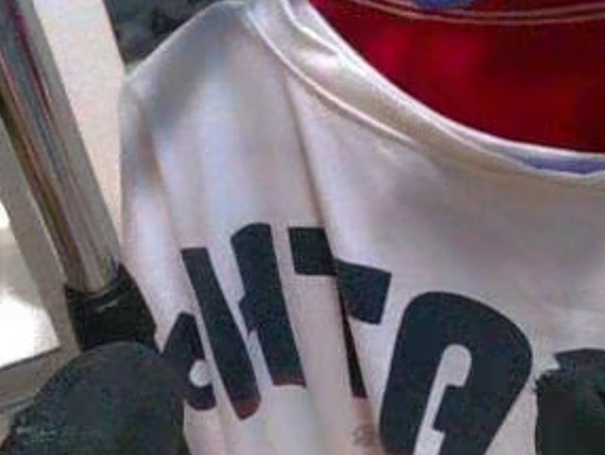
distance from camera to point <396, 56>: 39.4 centimetres
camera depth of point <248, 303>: 44.6 centimetres
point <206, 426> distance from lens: 49.4 centimetres
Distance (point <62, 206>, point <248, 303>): 15.4 centimetres
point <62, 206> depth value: 31.2 centimetres
